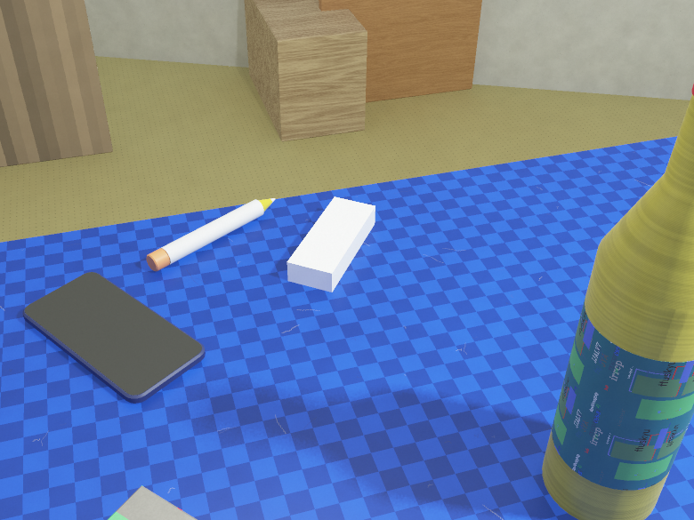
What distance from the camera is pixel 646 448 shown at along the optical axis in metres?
0.466

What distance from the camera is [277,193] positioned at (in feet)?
7.748

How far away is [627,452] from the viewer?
0.470 m

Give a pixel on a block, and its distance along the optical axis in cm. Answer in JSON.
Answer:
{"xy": [331, 244], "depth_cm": 71.5}

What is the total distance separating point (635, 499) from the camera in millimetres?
498

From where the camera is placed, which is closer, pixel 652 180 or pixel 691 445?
pixel 691 445

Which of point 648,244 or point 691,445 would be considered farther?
point 691,445

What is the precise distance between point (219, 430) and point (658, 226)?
1.089 feet

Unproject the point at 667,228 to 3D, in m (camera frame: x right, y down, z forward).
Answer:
(0.157, -0.016, 0.396)

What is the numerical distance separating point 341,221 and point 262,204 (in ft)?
0.282

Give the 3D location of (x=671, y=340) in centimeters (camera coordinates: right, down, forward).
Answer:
(16.7, 4.2, 41.4)

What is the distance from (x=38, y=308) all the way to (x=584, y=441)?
441mm

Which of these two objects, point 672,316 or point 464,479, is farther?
point 464,479

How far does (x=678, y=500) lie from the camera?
53.3cm

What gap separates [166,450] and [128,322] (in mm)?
133

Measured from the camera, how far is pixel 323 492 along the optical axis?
21.02 inches

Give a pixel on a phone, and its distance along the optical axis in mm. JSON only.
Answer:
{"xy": [115, 336], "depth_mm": 638}

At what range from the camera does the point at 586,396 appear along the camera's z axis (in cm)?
46.7

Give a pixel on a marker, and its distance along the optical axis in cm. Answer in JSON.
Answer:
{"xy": [206, 234], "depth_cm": 73.7}

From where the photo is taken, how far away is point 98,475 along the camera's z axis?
54.3 cm
